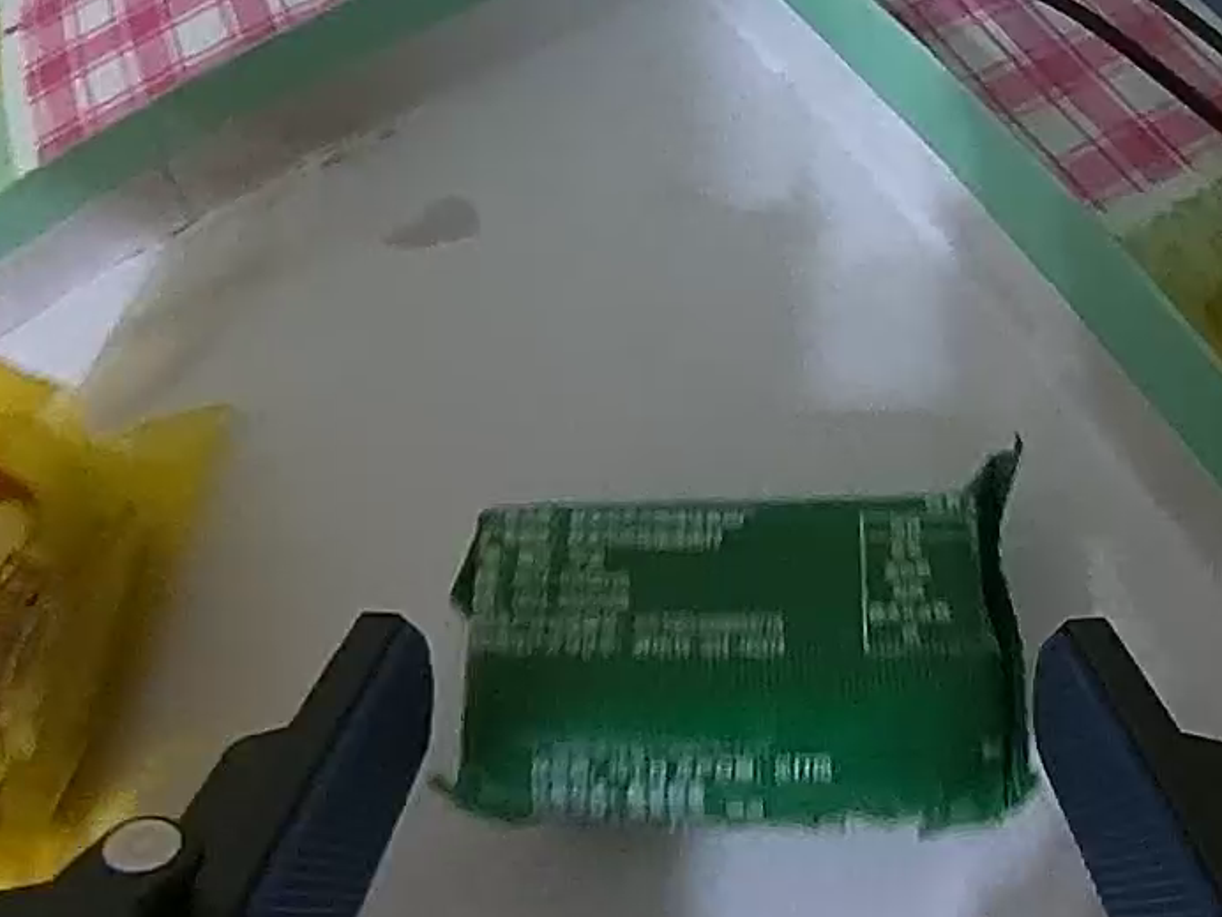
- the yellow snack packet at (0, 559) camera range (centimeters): 12.4
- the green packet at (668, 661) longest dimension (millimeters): 70
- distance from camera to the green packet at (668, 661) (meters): 0.131
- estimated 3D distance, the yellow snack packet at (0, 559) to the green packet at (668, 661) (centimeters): 9.4
